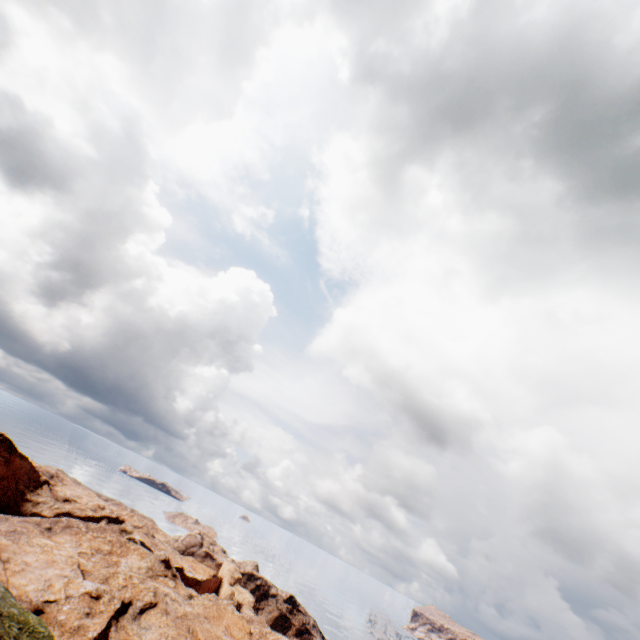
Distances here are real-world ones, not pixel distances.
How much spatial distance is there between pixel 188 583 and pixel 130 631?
3705 centimetres

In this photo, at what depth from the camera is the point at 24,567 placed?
34.2m

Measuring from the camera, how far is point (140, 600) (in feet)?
126

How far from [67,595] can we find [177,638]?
12417mm

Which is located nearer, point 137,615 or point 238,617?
point 137,615

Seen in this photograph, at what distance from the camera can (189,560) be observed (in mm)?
73438

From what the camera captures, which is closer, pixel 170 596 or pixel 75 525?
pixel 170 596

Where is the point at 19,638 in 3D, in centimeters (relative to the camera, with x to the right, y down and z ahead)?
(-2408, 2552, 2564)

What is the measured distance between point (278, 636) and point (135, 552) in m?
31.0

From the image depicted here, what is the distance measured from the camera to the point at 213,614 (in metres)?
45.5

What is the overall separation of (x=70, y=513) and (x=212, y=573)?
107 ft

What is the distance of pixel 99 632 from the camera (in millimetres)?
31297

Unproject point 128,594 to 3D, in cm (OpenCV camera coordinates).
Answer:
(-2265, 3246, 3784)

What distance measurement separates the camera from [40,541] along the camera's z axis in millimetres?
40281

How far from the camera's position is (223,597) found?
6975 cm

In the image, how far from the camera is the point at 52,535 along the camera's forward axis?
45.9 m

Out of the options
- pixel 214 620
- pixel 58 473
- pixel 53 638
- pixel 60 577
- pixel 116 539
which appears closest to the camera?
pixel 53 638

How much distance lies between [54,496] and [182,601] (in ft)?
130

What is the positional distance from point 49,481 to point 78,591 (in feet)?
145

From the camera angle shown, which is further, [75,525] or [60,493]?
[60,493]

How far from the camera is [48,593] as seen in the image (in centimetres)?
3253

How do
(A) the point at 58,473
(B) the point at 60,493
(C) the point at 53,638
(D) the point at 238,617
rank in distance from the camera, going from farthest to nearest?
(A) the point at 58,473 > (B) the point at 60,493 > (D) the point at 238,617 > (C) the point at 53,638

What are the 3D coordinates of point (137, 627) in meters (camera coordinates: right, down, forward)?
(-20.30, 34.20, 35.59)
